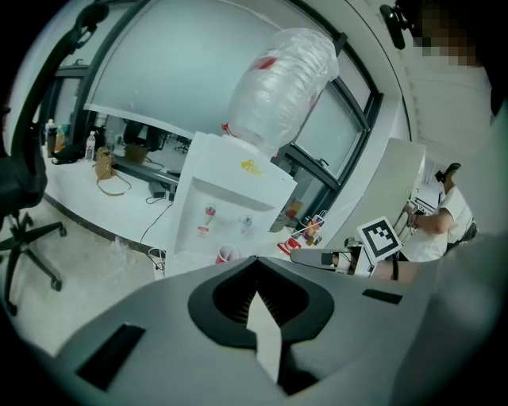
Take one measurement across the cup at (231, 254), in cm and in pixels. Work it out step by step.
Real span ~ 7.8 cm
Edges: (217, 254), (239, 254)
Span in the image = 239 - 217 = 22 px
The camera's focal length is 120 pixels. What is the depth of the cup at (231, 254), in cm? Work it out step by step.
Depth = focal length * real span / span in the image = 120 * 7.8 / 22 = 42.5 cm
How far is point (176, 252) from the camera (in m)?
0.354
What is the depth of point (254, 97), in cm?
25.5
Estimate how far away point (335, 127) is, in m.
0.965
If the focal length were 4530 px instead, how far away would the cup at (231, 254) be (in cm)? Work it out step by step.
Depth = focal length * real span / span in the image = 4530 * 7.8 / 22 = 1606.1 cm
